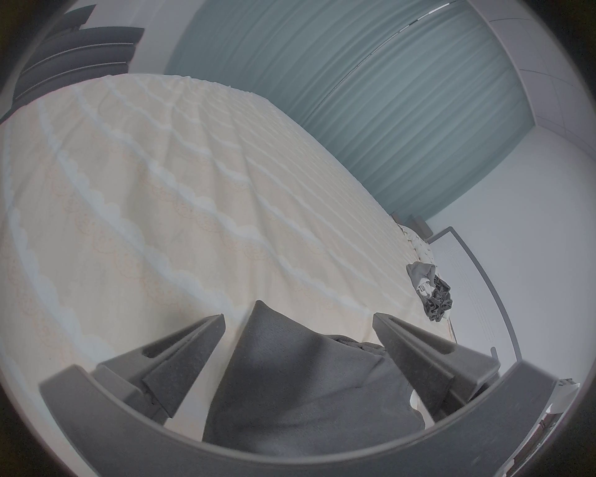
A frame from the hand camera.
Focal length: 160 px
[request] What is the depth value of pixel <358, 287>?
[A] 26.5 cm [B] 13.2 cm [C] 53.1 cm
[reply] A
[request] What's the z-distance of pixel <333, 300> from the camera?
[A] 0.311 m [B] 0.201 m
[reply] B
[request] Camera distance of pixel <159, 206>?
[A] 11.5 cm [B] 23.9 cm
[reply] A
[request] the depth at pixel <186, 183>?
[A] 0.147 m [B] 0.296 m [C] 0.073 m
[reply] A
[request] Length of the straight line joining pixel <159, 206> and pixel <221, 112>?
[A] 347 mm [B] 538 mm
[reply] A
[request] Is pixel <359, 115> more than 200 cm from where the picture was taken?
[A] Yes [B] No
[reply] B
